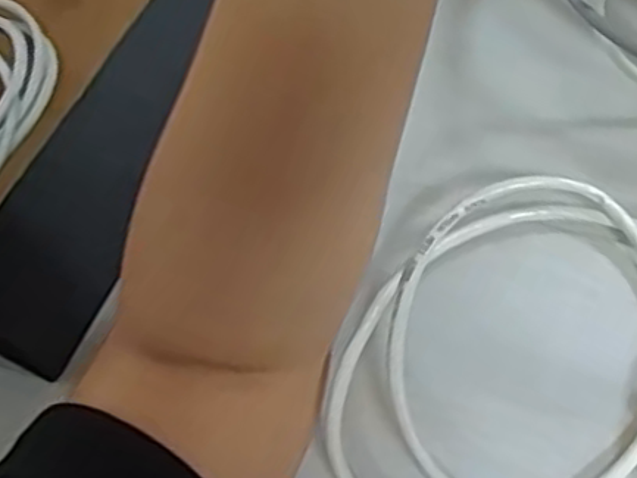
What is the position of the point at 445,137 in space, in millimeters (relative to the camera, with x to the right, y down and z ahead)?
(59, -46, 377)

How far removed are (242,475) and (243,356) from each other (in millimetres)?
42

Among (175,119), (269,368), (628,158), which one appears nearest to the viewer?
(175,119)

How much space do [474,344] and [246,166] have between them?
12.9cm

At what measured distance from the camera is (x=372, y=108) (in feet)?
0.72

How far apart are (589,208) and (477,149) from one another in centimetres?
6.8

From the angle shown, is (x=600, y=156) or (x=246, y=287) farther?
(x=600, y=156)

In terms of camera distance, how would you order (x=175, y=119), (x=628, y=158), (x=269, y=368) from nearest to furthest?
(x=175, y=119)
(x=269, y=368)
(x=628, y=158)

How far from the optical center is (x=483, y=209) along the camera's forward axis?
1.048 ft

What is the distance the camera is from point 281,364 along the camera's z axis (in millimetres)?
283

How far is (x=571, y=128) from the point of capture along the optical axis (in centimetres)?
36.9

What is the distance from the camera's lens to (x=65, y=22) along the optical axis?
1.616 feet

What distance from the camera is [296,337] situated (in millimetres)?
278

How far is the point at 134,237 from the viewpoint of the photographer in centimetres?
27.2

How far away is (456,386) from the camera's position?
30.9 centimetres

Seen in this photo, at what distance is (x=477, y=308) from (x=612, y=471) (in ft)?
0.26

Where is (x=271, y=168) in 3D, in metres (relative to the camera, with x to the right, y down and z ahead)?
(-0.011, -0.019, 0.230)

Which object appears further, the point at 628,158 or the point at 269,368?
the point at 628,158

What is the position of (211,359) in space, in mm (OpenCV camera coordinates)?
(-31, 38, 279)

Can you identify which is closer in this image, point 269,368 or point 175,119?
point 175,119

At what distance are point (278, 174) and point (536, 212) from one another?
0.451 feet

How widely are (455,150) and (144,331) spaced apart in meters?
0.16

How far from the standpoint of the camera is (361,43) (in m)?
0.20
